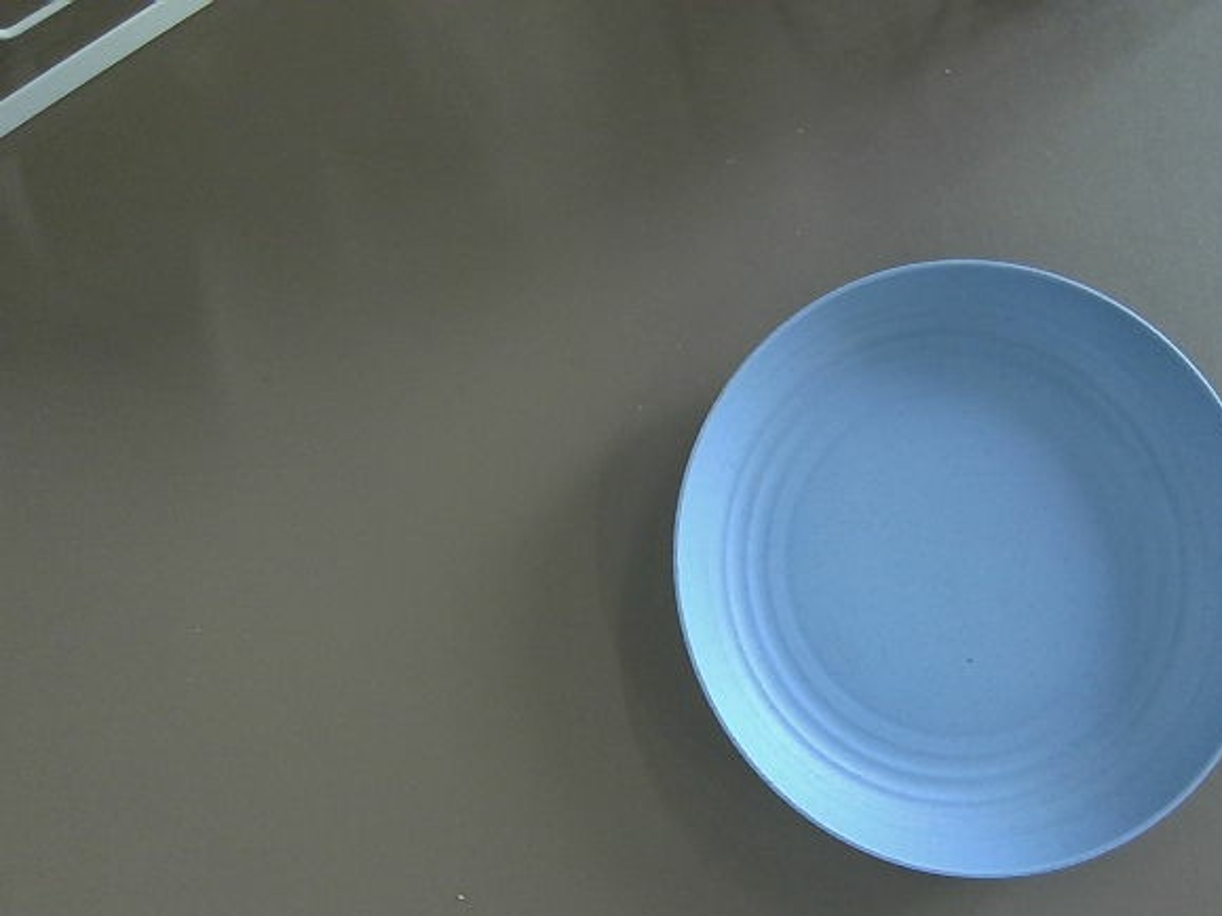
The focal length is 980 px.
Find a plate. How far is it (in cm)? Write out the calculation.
Location: (978, 554)
Endpoints: (975, 262), (975, 874)
Apparent size = 874 - 262 = 612 px
Actual size ≈ 22.5 cm
Distance from the camera = focal length × actual size / apparent size = 980 × 22.5 / 612 = 36.0 cm
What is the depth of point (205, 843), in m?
0.35
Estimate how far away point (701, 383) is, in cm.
38.7
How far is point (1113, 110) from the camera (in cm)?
41.2
